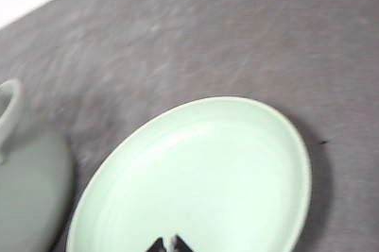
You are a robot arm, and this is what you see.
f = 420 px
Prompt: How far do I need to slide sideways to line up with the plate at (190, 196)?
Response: Right by 1.7 centimeters

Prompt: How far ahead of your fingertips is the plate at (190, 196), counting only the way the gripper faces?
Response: About 19.0 centimeters

